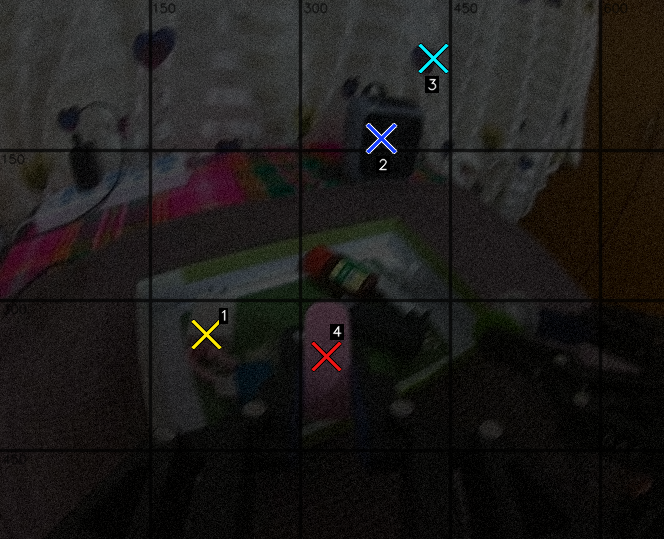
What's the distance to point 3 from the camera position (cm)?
about 46.4 cm
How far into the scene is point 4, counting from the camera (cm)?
about 10.4 cm
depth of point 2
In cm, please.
about 35.6 cm
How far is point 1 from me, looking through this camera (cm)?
about 17.8 cm
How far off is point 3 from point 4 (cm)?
about 62.8 cm
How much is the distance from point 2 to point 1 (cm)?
about 31.7 cm
